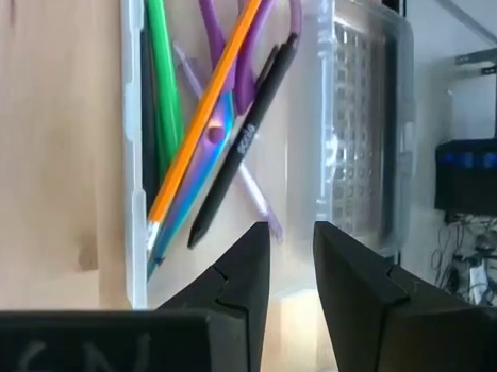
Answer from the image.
If objects in the photo were listed from top to bottom, which of the green pen at [169, 125] or the black pen at [283, 58] would come later?
The green pen.
If this shot were printed on clear film and looked at from the back, would the green pen at [169, 125] appear on the right or left of the black pen at [283, 58]?
Right.
Seen from the camera, which direction should I sweep my arm to get from the green pen at [169, 125] over to the black pen at [283, 58]: left or right?
Right.
